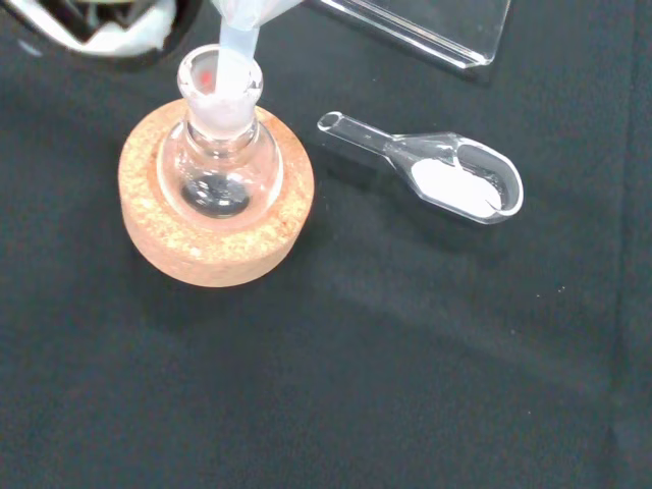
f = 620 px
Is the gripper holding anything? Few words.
Nothing that can be clearly seen.
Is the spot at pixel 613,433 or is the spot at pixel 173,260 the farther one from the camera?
the spot at pixel 613,433
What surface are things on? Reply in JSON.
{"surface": "cloth", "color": "black"}
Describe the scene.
A clear glass flask sits in a round cork ring, with a translucent plastic funnel in its neck. To the right, a clear glass scoop holds white powder, and part of a clear, flat-sided object is visible at the top. Everything is on a dark cloth.
